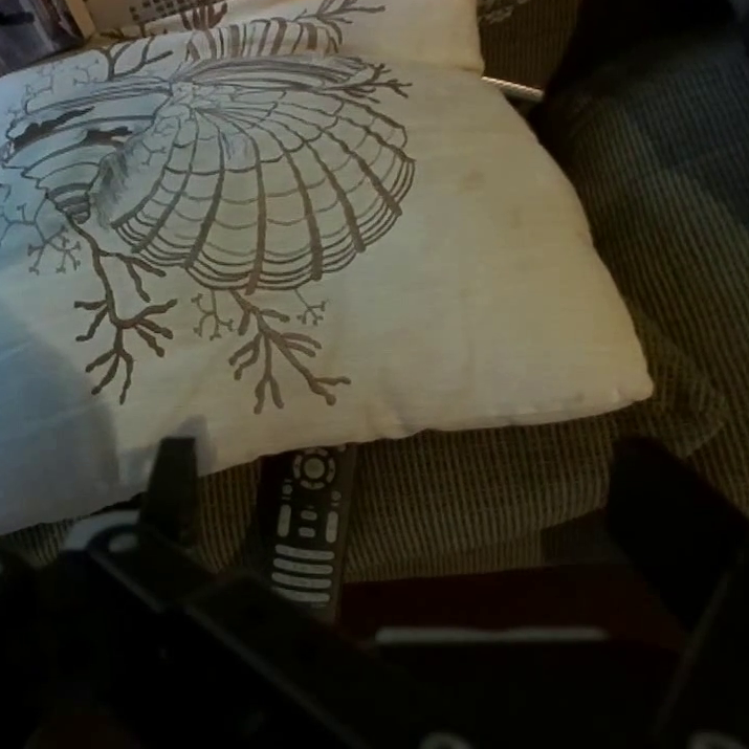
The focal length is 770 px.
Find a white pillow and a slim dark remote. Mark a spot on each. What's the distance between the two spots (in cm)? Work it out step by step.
White pillow: pixel (264, 263), depth ~ 41.1 cm
Slim dark remote: pixel (306, 485), depth ~ 46.9 cm
Gap across the image ~ 13.0 cm
Depth gap = 46.9 - 41.1 = 5.8 cm
Distance = sqrt(gap across the image**2 + depth gap**2) = sqrt(13.0**2 + 5.8**2) = 14.2 cm
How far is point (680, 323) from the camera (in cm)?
52.8
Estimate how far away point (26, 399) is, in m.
0.412
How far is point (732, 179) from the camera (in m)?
0.573
